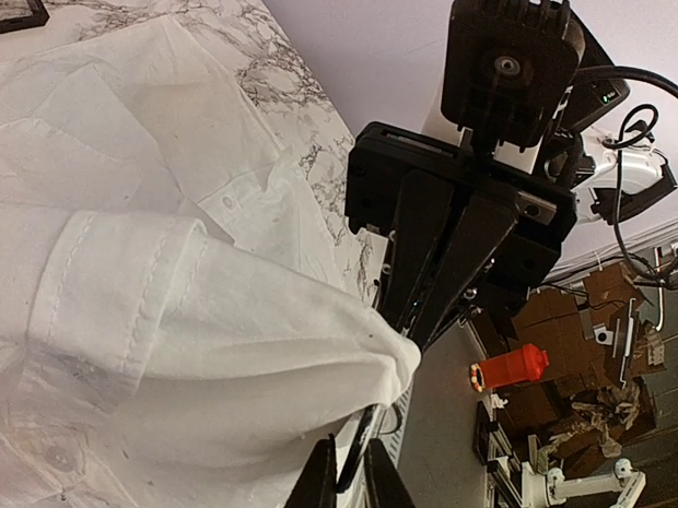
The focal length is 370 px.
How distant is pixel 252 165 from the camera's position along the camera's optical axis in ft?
1.291

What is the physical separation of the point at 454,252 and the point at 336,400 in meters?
0.062

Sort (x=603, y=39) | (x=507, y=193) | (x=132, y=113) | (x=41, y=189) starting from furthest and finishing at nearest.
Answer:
(x=603, y=39) > (x=132, y=113) > (x=41, y=189) > (x=507, y=193)

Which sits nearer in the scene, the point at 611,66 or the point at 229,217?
the point at 611,66

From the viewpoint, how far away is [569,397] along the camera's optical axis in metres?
2.449

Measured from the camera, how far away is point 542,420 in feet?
8.499

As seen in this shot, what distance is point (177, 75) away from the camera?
33.8 cm

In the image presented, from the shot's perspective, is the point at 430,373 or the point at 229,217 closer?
the point at 229,217

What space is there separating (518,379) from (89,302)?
35.22 inches

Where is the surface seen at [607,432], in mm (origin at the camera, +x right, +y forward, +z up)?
(2432, 2456, -1608)

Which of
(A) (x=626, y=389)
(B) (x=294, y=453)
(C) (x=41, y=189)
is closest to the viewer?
(B) (x=294, y=453)

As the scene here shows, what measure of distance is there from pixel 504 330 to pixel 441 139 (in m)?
2.448

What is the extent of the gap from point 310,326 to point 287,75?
56.2cm

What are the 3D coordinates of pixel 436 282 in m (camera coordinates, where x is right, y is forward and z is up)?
(0.032, 0.117, -0.009)

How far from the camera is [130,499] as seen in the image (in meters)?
0.152

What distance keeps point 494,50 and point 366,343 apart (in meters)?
0.084

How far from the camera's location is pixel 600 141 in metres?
0.275

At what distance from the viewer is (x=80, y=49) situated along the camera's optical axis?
0.240m

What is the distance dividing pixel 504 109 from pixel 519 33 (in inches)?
1.18

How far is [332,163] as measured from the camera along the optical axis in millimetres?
570

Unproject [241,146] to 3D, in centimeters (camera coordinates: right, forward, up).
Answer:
(-10.9, 39.0, 11.9)

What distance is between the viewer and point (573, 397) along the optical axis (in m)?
2.440

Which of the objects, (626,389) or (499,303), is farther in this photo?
(626,389)
